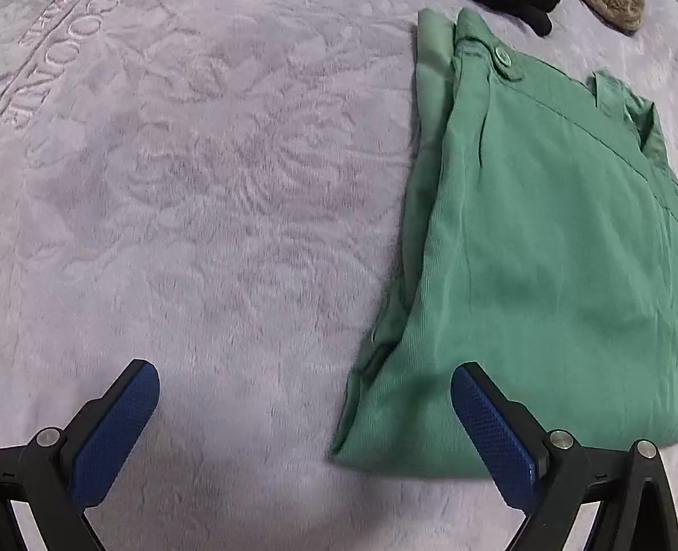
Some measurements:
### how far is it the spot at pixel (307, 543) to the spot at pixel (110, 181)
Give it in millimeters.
About 184mm apart.

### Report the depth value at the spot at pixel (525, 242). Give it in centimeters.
I'd estimate 16.8cm.

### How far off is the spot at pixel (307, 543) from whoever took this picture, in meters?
Close to 0.120m.

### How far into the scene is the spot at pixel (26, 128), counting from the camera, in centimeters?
Around 11.4cm.

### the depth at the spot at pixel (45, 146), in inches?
Around 4.7in.

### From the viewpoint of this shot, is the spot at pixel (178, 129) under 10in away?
Yes.

